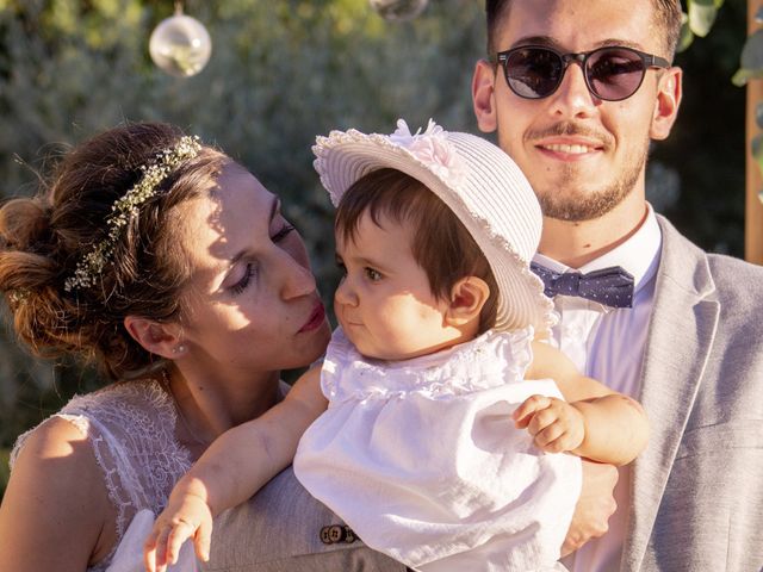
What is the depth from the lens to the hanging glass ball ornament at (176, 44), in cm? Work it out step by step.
Edges: (157, 24), (205, 66)
True size parallel to the image plane ≈ 28.3 cm
Size in pixels = √((205 − 157)² + (66 − 24)²) = 64 px
Focal length ≈ 1210 px
Distance = focal length × true size / size in pixels = 1210 × 28.3 / 64 = 535.0 cm
